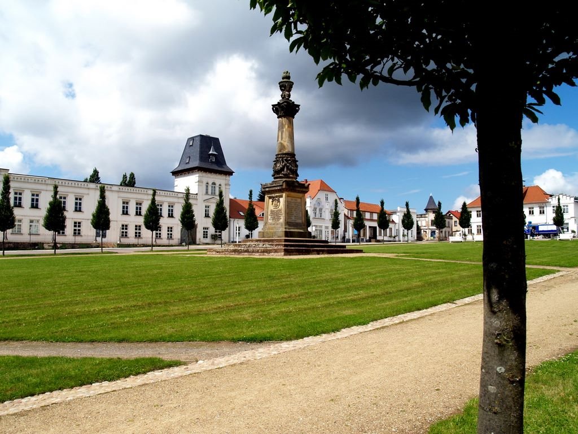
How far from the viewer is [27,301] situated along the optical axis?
1284cm

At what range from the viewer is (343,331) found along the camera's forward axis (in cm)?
937

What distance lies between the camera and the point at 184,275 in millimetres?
17422

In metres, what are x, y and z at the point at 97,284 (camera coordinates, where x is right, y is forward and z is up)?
(-6.77, 15.61, -2.39)

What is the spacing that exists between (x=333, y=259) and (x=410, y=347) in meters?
15.0

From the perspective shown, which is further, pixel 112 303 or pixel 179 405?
pixel 112 303

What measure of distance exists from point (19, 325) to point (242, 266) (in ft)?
33.8

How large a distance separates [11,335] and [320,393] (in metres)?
7.36

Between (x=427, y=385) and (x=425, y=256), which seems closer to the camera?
(x=427, y=385)

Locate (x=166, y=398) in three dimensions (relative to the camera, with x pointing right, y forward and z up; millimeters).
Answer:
(-1558, 5594, -2303)

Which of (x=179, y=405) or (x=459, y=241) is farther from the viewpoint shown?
(x=459, y=241)

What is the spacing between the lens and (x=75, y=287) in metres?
15.1

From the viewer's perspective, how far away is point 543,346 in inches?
307

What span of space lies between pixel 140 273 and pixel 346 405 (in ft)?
48.3

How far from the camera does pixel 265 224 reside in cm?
2789

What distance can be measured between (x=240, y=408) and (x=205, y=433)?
2.36ft

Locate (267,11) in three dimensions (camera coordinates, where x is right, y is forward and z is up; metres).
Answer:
(-0.16, 3.41, 1.59)

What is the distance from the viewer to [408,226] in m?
75.8

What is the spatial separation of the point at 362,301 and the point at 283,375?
664cm

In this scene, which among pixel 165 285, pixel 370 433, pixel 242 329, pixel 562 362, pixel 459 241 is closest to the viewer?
pixel 370 433

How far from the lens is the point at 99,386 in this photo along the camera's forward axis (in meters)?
6.24

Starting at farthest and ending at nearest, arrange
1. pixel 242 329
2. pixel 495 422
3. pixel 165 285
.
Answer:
1. pixel 165 285
2. pixel 242 329
3. pixel 495 422

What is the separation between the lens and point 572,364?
646 centimetres
